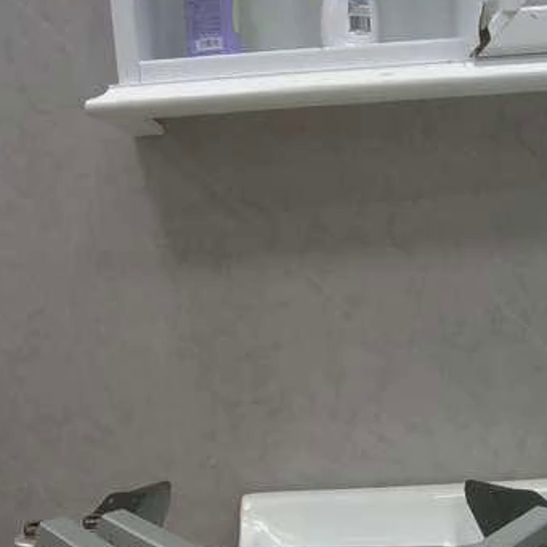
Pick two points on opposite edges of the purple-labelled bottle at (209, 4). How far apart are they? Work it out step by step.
Physical size ≈ 4.1 cm
Endpoints: (186, 6), (236, 2)
Size in pixels = √((236 - 186)² + (6 - 2)²) = 50 px
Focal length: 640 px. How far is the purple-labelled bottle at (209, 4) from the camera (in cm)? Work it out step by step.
Depth = focal length × physical size / size in pixels = 640 × 4.1 / 50 = 52.5 cm
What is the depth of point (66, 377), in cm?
65.1
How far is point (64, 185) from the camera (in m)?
0.612
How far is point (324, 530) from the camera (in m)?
0.630
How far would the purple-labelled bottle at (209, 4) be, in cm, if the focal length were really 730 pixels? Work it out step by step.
Depth = focal length × physical size / size in pixels = 730 × 4.1 / 50 = 59.9 cm
